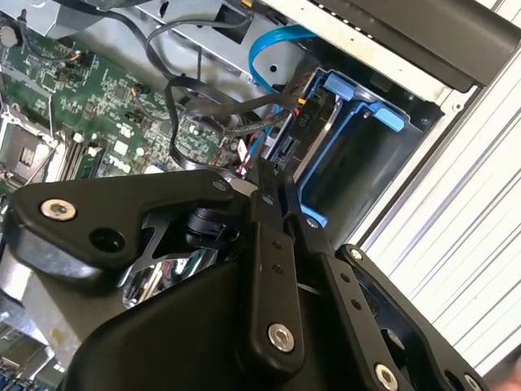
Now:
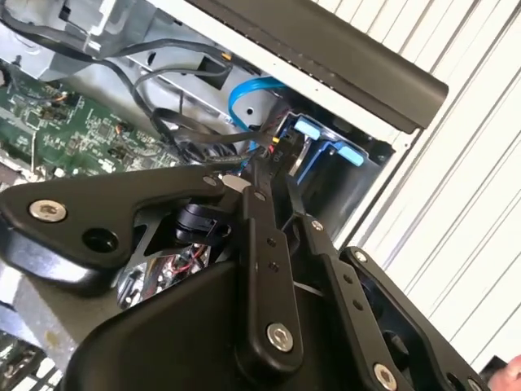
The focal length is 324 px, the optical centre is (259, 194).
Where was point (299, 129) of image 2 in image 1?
[329, 89]
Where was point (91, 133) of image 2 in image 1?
[107, 95]
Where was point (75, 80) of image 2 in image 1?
[87, 37]
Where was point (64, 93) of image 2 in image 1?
[78, 52]
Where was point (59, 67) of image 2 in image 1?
[67, 21]
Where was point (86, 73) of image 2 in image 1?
[99, 29]
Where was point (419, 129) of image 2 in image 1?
[477, 87]
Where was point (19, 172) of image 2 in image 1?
[40, 137]
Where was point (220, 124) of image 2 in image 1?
[241, 84]
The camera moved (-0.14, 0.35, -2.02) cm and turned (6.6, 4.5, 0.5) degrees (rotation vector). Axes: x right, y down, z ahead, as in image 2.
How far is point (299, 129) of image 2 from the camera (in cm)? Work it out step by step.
In image 1: (329, 89)
Lens distortion: small
With the camera's turn undone = (329, 89) rotated by (-6.6, -4.5, -0.5) degrees = (300, 130)
Disparity in x = 300 − 299 = 1 px, too small to triangulate
Depth ≈ 20.2 cm
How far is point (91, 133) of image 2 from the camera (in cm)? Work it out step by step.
In image 1: (107, 95)
Lens distortion: small
With the camera's turn undone = (107, 95) rotated by (-6.6, -4.5, -0.5) degrees = (79, 133)
Disparity in x = 79 − 91 = -12 px
Pixels from centre = 79 − 259 = -180 px
Depth = (focal length × move right − pixels from centre × move ahead) / disparity = (324 × (-0.14) − (-180) × (-2.02)) / (-12) = (-45.36 − 363.6) / (-12) = -408.96 / (-12) = 34.1 cm
